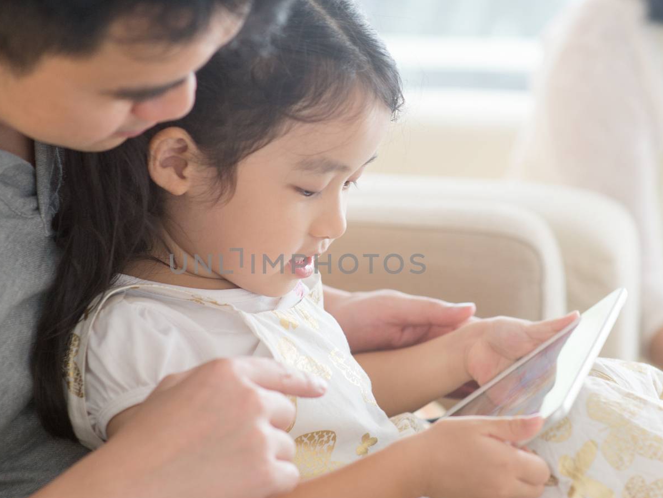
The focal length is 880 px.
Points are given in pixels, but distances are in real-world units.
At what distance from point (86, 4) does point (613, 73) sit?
4.15 ft

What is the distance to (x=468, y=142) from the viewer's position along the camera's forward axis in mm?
1874

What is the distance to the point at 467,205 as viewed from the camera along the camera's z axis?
1.20 meters

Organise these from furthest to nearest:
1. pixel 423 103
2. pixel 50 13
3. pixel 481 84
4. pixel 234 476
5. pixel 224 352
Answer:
pixel 481 84, pixel 423 103, pixel 224 352, pixel 234 476, pixel 50 13

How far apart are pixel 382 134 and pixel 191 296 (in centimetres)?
24

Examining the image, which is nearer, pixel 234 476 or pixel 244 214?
pixel 234 476

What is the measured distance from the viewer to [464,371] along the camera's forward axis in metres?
0.98

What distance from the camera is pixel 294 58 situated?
806 mm

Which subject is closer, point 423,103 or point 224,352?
point 224,352

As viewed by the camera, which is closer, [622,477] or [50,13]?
[50,13]

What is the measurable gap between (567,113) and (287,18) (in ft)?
3.12

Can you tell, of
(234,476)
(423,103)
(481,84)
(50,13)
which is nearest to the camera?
(50,13)

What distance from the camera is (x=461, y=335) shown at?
996 mm

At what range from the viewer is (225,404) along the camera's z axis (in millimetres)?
635

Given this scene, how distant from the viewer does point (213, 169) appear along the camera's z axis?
2.69 feet

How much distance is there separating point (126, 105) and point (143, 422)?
0.23 metres

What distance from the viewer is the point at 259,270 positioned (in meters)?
0.85

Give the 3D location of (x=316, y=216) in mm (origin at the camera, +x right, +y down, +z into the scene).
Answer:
(-15, -32, 845)

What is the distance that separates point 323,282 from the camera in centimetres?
126

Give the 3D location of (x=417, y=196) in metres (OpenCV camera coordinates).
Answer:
(0.12, -0.08, 1.28)

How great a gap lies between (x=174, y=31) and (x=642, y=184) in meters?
1.19

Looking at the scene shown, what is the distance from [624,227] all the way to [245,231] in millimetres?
720

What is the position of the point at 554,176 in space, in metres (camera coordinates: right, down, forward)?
(0.41, -0.13, 1.65)
